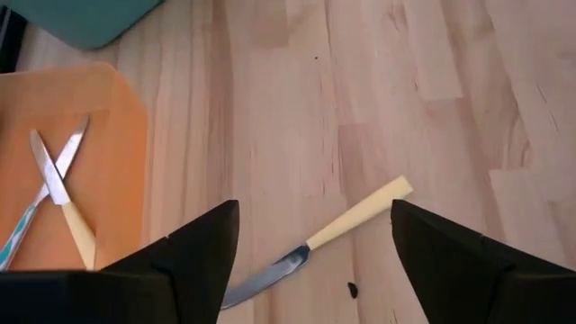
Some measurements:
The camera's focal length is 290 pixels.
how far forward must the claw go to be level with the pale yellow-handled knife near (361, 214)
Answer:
14.2 centimeters
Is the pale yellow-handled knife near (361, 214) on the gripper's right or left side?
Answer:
right
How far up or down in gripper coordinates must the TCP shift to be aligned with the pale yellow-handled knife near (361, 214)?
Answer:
8.0 centimeters down
